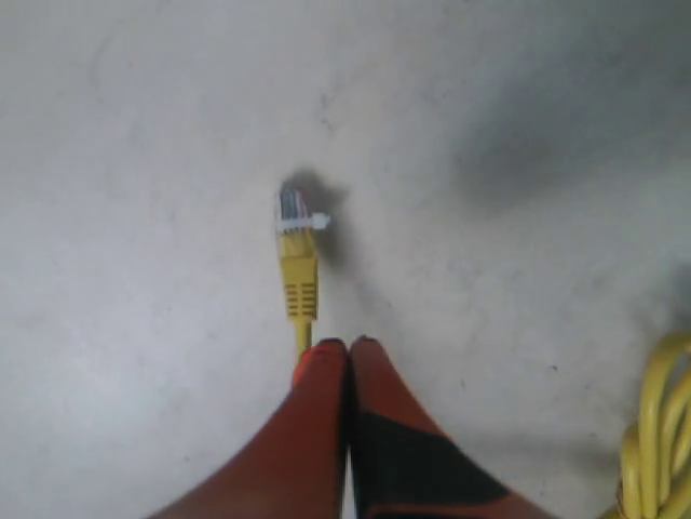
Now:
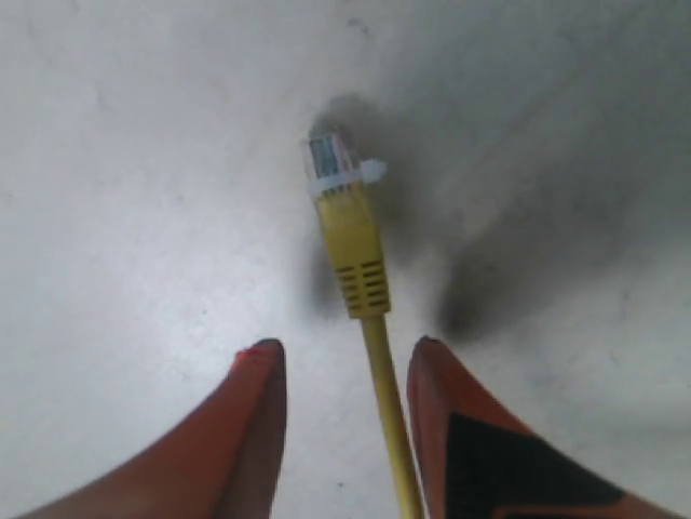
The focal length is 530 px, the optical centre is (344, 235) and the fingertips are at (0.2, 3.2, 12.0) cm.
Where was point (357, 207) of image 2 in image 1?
[306, 244]
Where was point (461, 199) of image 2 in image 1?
[376, 253]
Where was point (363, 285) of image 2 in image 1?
[301, 299]
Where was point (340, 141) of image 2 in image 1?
[301, 197]
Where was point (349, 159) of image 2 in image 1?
[305, 210]
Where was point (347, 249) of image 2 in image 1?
[294, 272]
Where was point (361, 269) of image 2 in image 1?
[301, 287]
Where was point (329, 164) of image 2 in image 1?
[291, 212]
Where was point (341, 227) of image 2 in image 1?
[292, 257]
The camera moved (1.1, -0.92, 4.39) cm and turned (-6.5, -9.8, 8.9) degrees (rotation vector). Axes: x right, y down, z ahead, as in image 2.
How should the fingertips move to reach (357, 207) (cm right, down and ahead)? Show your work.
Same point in image 1: (306, 244)
Lens distortion: small
Corrected for the turn = (306, 244) rotated by (6.5, 9.8, -8.9) degrees = (394, 182)
Disparity in x = 394 − 357 = 37 px
Pixels from centre = 394 − 344 = 50 px
Depth = (focal length × move right − pixels from centre × move ahead) / disparity = (530 × 1.1 − 50 × 4.39) / 37 = (583 − 219.5) / 37 = 363.5 / 37 = 9.8 cm
Right of the camera = (x − centre x) × depth / focal length = (357 − 344) × 9.8 / 530 = 0.2 cm
Down from the camera = (y − centre y) × depth / focal length = (207 − 235) × 9.8 / 530 = -0.5 cm
Offset = (right, down, depth) − fingertips = (0.2, -0.5, 9.8) − (0.2, 3.2, 12.0) = (0.0, -3.7, -2.2) cm
Between the fingers? no
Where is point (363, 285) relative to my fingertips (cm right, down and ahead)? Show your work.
Same point in image 1: (301, 299)
Lens distortion: small
Corrected for the turn = (301, 299) rotated by (6.5, 9.8, -8.9) degrees = (397, 238)
Disparity in y = 238 − 285 = -47 px
Pixels from centre = 238 − 235 = 3 px
Depth = (focal length × move down − pixels from centre × move ahead) / disparity = (530 × (-0.92) − 3 × 4.39) / (-47) = (-487.6 − 13.17) / (-47) = -500.77 / (-47) = 10.7 cm
Right of the camera = (x − centre x) × depth / focal length = (363 − 344) × 10.7 / 530 = 0.4 cm
Down from the camera = (y − centre y) × depth / focal length = (285 − 235) × 10.7 / 530 = 1.0 cm
Offset = (right, down, depth) − fingertips = (0.4, 1.0, 10.7) − (0.2, 3.2, 12.0) = (0.2, -2.2, -1.3) cm
Between the fingers? no
